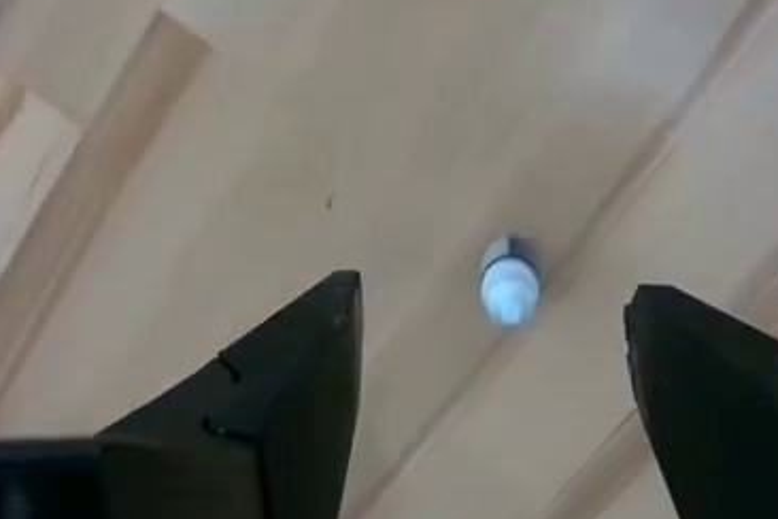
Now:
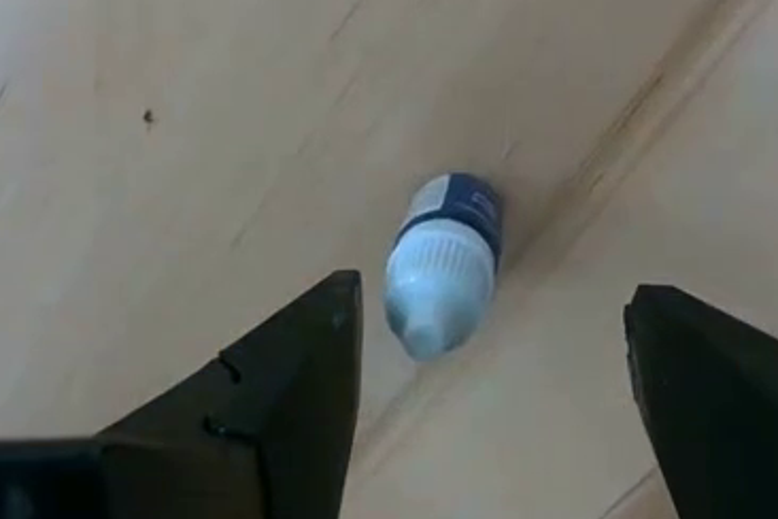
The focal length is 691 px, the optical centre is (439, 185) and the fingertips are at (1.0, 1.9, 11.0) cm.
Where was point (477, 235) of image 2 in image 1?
[528, 266]
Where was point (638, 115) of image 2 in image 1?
[613, 203]
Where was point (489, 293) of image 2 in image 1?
[537, 296]
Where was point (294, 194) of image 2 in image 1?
[414, 246]
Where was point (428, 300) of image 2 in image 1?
[513, 294]
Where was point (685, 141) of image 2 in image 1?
[638, 217]
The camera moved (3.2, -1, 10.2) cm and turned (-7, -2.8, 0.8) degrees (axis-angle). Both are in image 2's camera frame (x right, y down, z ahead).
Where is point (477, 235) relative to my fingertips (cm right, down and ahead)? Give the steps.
Same point in image 1: (528, 266)
Lens distortion: small
Corrected for the turn = (528, 266) rotated by (7, 2.8, -0.8) degrees = (562, 180)
Shift in x = 562 − 477 = 85 px
Pixels from centre = 562 − 439 = 123 px
Depth = (focal length × move right − pixels from centre × move ahead) ÷ shift = (691 × 3.2 − 123 × 10.2) ÷ 85 = (2211.2 − 1254.6) ÷ 85 = 956.6 ÷ 85 = 11.3 cm
Right of the camera = (x − centre x) × depth ÷ focal length = (477 − 439) × 11.3 ÷ 691 = 0.6 cm
Down from the camera = (y − centre y) × depth ÷ focal length = (235 − 185) × 11.3 ÷ 691 = 0.8 cm
Offset = (right, down, depth) − fingertips = (0.6, 0.8, 11.3) − (1.0, 1.9, 11.0) = (-0.4, -1.1, 0.3) cm
Is that point where the fingertips would close? maybe
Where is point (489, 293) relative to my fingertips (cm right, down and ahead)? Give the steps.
Same point in image 1: (537, 296)
Lens distortion: small
Corrected for the turn = (537, 296) rotated by (7, 2.8, -0.8) degrees = (571, 210)
Shift in y = 210 − 293 = -83 px
Pixels from centre = 210 − 185 = 25 px
Depth = (focal length × move down − pixels from centre × move ahead) ÷ shift = (691 × (-1) − 25 × 10.2) ÷ (-83) = (-691 − 255) ÷ (-83) = -946 ÷ (-83) = 11.4 cm
Right of the camera = (x − centre x) × depth ÷ focal length = (489 − 439) × 11.4 ÷ 691 = 0.8 cm
Down from the camera = (y − centre y) × depth ÷ focal length = (293 − 185) × 11.4 ÷ 691 = 1.8 cm
Offset = (right, down, depth) − fingertips = (0.8, 1.8, 11.4) − (1.0, 1.9, 11.0) = (-0.2, -0.1, 0.4) cm
Is that point where the fingertips would close? yes
